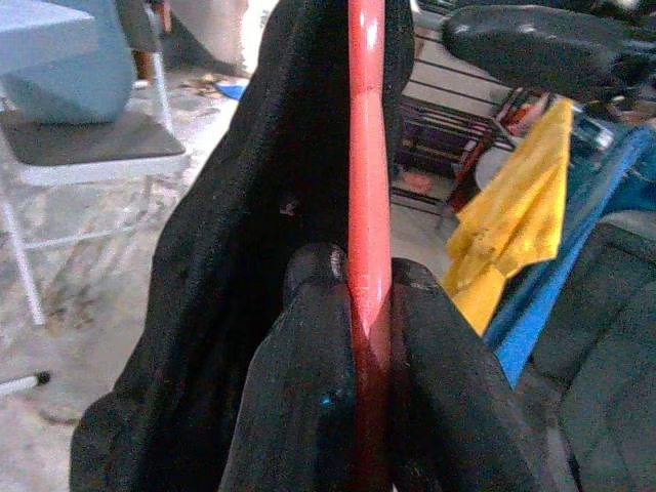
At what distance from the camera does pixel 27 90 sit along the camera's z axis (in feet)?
2.942

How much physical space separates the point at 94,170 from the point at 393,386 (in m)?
0.971

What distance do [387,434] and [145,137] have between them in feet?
3.569

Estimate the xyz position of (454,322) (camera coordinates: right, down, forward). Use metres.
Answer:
(0.020, 0.013, 0.067)

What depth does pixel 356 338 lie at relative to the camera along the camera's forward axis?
0.074m

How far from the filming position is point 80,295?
3.409 feet

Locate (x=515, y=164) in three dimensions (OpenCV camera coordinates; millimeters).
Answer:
(318, -140, 722)

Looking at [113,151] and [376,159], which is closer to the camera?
[376,159]

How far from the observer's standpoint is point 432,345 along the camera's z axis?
63 millimetres

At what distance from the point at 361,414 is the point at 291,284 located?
2.6 centimetres

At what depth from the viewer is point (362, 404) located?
6.9 cm

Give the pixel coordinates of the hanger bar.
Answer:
(369, 205)

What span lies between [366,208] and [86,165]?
3.100 ft

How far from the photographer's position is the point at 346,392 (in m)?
0.057

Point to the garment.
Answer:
(235, 256)

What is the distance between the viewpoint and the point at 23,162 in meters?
0.821

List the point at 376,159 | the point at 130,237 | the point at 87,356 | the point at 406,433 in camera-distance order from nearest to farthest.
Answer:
the point at 406,433 → the point at 376,159 → the point at 87,356 → the point at 130,237

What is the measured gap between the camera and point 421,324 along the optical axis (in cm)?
6.7
